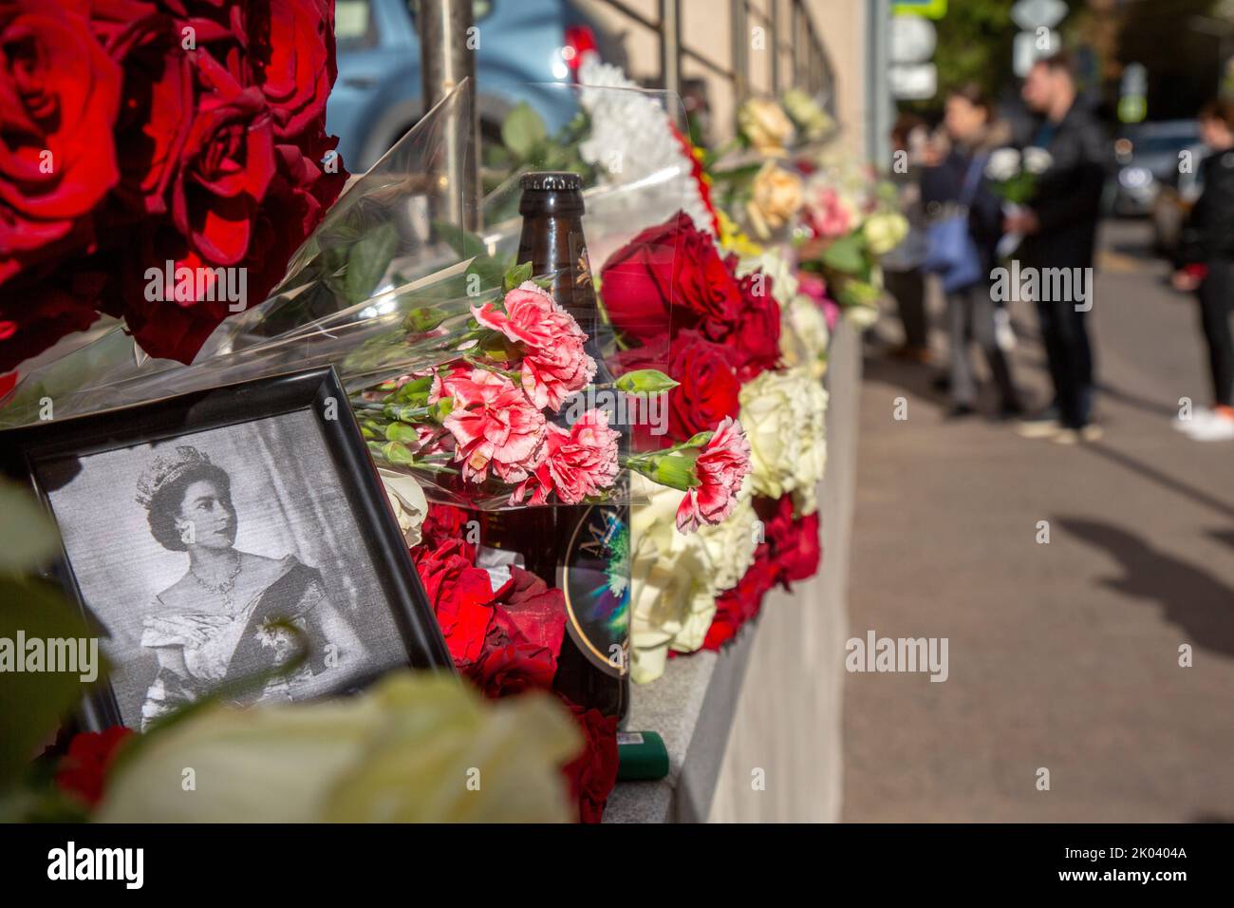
(1) camera to pixel column 114, row 381 distance pls
(Unit: centimetres)
Solution: 82cm
(2) Tell me the distance from the viewpoint to the pink carnation at column 542, row 344. (Unit: centimetres)
Solution: 84cm
(3) What's the depth of pixel column 402, row 389 in this frame? (Unit: centimetres)
Solution: 86cm
(4) How far does the camera sit from pixel column 572, row 626? (Unit: centimetres)
Solution: 93cm
(5) Pixel column 561, row 581 — depth? (Unit: centimetres)
Solution: 94cm
